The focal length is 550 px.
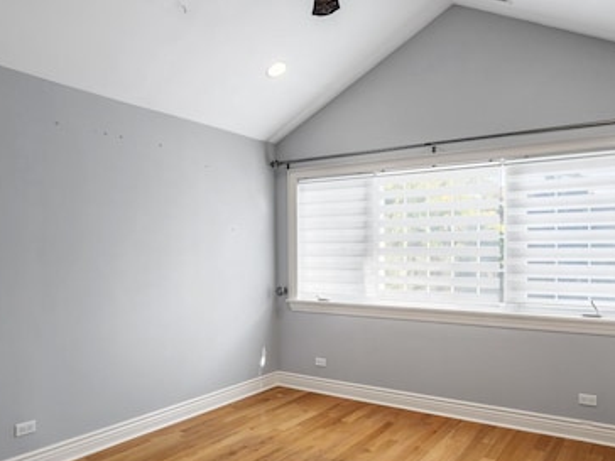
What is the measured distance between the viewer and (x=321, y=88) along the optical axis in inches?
185

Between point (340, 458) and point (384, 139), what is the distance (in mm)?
2519

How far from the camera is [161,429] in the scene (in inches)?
158

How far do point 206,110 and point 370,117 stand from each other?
1.35 metres

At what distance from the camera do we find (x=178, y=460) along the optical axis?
136 inches

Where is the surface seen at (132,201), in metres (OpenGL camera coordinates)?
(-1.23, 0.20, -3.94)

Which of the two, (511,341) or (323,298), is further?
(323,298)

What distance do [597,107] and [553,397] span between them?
2001 millimetres

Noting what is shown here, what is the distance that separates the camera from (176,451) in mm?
3587

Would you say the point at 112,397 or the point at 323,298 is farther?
the point at 323,298

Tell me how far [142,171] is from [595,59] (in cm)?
321

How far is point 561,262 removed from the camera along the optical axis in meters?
3.76

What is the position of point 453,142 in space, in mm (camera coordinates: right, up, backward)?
(1130, 672, -4232)

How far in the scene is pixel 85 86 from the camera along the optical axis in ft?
12.0

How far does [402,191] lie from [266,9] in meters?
1.81

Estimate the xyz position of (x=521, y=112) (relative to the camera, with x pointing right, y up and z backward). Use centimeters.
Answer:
(154, 84, -393)

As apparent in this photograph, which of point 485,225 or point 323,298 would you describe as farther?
point 323,298

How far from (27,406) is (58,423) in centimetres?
24

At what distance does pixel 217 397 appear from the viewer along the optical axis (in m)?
4.52

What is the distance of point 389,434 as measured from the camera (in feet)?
12.5

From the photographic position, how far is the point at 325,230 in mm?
5013
